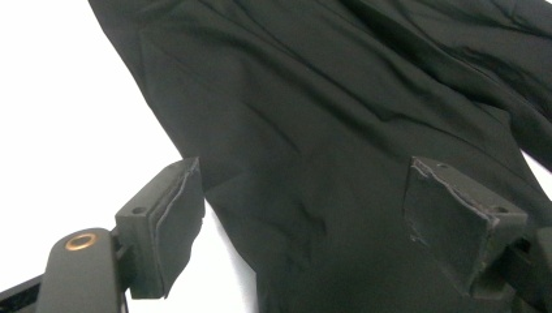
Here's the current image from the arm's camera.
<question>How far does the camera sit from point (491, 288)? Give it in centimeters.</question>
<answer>6.9 cm</answer>
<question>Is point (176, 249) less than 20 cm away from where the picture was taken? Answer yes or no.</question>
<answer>yes</answer>
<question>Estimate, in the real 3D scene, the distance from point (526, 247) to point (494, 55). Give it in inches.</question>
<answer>10.9 in</answer>
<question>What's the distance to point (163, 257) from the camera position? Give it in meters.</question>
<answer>0.067 m</answer>
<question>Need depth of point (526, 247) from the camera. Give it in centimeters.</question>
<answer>6.4 cm</answer>
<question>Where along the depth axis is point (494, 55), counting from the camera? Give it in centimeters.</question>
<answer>26.5 cm</answer>
